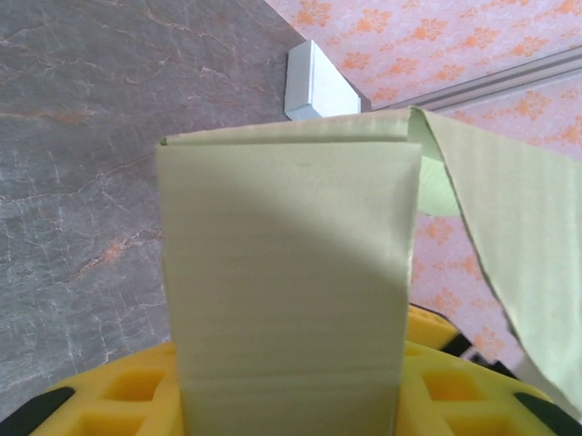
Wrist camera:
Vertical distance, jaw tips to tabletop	20.1 cm
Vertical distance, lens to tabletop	25.8 cm
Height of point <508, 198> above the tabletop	25.4 cm
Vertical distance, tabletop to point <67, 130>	0.0 cm
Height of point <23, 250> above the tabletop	0.0 cm
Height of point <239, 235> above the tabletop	21.8 cm
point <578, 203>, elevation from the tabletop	26.4 cm
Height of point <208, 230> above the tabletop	21.4 cm
